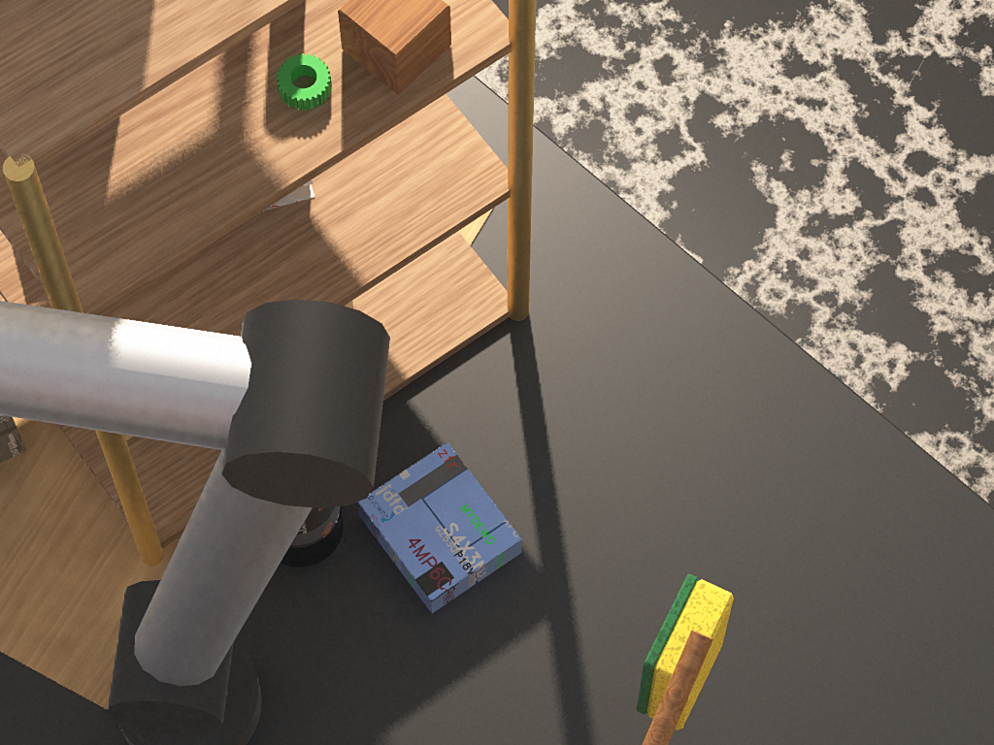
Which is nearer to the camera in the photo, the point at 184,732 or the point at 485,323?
the point at 184,732

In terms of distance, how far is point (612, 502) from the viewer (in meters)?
1.926

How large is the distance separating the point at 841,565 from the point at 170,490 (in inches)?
18.38

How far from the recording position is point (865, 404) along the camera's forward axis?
195.5 centimetres

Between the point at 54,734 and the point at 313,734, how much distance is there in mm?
174

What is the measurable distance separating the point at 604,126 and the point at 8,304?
1.642 meters

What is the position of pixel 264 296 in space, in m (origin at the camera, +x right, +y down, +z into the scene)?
(-0.149, -0.049, 1.767)

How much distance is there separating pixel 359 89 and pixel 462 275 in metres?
0.386

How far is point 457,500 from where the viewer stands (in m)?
1.896

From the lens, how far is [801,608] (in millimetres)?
1895

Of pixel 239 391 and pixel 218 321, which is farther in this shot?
pixel 218 321

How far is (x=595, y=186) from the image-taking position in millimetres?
2024

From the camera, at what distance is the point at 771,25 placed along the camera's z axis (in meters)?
3.019

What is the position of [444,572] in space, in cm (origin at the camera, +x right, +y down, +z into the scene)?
(-3.6, 13.6, 187.5)

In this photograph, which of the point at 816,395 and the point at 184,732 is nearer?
the point at 184,732

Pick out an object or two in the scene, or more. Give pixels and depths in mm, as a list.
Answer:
- box (440, 527): 1888 mm
- sponge (683, 617): 1446 mm

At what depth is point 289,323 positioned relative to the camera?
4.383 feet

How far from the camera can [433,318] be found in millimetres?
1969
